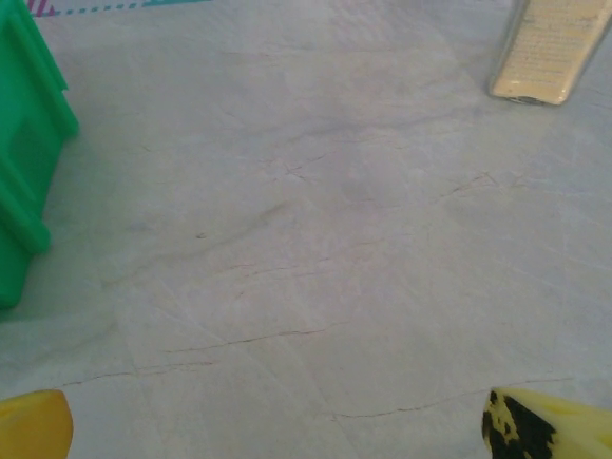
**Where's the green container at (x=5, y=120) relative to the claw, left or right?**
For the green container at (x=5, y=120), it's left.

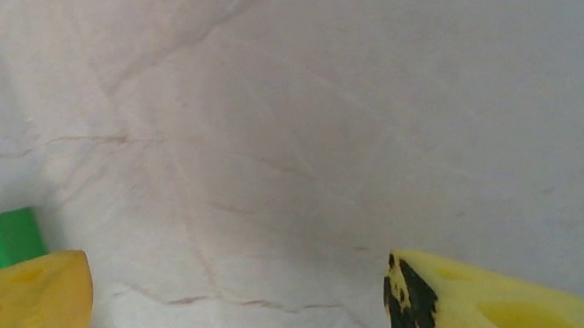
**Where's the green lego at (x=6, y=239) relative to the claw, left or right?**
For the green lego at (x=6, y=239), it's left.

